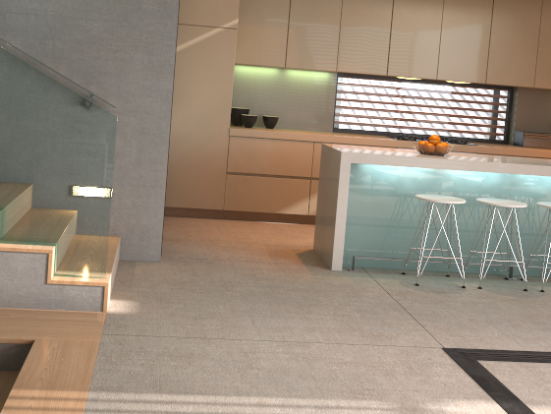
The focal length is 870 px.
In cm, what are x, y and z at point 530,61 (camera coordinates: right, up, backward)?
(265, 151, -892)

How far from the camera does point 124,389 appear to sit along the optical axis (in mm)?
3843

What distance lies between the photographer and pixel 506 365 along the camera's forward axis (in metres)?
4.71

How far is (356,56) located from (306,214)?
1.67 metres

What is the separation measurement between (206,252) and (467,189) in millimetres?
2106

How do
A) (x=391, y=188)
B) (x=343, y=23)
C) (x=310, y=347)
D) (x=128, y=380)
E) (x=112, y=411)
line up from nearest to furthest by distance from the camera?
(x=112, y=411), (x=128, y=380), (x=310, y=347), (x=391, y=188), (x=343, y=23)

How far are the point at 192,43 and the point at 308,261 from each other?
2.61m

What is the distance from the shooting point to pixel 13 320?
4715 millimetres

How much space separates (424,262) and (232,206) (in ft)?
7.98

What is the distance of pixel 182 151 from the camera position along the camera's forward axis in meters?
8.36

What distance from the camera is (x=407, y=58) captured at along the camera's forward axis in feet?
28.7

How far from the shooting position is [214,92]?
8.32m

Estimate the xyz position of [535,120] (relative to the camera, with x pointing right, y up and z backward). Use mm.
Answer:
(2835, 943, -9429)

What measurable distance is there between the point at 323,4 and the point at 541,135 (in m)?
2.74

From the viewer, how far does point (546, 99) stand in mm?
9409

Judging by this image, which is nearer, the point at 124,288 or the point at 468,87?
the point at 124,288

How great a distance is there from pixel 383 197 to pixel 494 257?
1.03 meters

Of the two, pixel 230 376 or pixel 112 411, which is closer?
pixel 112 411

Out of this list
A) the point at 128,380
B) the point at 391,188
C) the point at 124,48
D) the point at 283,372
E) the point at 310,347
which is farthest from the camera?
the point at 391,188

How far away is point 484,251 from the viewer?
6.93m

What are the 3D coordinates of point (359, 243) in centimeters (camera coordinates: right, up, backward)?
(65, -28, -679)

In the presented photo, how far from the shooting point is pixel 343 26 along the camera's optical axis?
861 centimetres

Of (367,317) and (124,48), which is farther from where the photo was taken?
(124,48)
